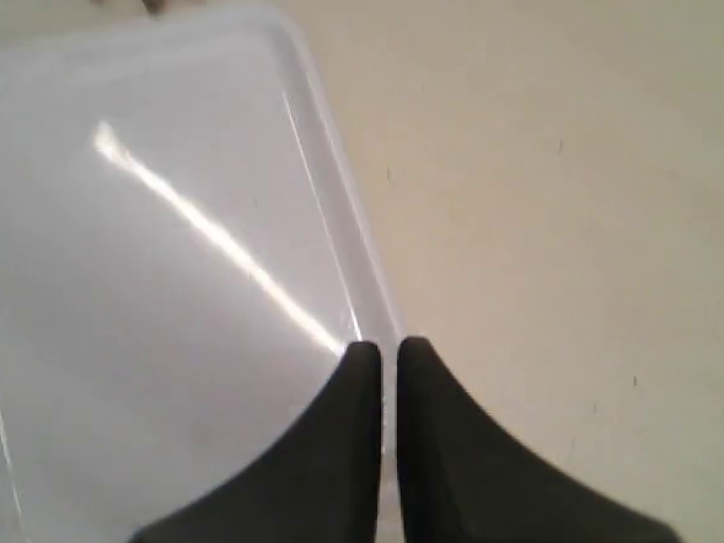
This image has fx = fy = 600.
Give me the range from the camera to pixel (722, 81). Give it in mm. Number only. 341
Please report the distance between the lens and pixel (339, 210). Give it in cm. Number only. 29.8
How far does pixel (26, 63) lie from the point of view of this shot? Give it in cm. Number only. 29.6
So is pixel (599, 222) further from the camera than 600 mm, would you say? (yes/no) No.
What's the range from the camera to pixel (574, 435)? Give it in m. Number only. 0.289
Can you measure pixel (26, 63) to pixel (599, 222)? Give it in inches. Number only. 11.7
